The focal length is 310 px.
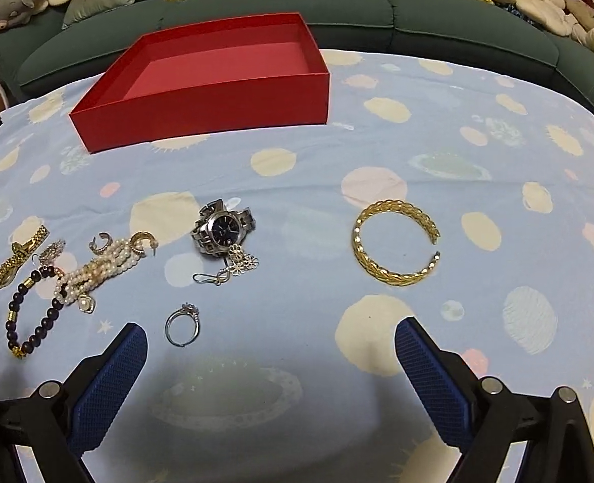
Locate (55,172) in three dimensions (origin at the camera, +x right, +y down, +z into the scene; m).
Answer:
(-0.246, -0.070, 0.243)

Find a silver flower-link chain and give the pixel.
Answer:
[236,266]

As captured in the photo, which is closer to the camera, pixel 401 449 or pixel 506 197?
pixel 401 449

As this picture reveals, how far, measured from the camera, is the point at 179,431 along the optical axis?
124 mm

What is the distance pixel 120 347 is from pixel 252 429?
0.252 feet

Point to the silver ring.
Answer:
(183, 326)

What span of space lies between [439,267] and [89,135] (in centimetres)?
31.2

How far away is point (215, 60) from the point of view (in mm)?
365

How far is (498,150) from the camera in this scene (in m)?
0.24

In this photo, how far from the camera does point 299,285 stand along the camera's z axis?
6.78 inches

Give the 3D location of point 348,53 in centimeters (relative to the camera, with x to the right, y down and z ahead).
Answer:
(7.5, -25.4, 36.4)

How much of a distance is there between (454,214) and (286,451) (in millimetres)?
180

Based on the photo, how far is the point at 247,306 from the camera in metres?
0.17

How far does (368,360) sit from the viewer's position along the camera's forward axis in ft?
0.48

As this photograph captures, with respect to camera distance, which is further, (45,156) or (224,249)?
(45,156)

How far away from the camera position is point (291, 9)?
2.320ft

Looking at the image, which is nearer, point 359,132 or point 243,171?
point 243,171

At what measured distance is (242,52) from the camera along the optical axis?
0.38 meters

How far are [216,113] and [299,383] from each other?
8.49 inches
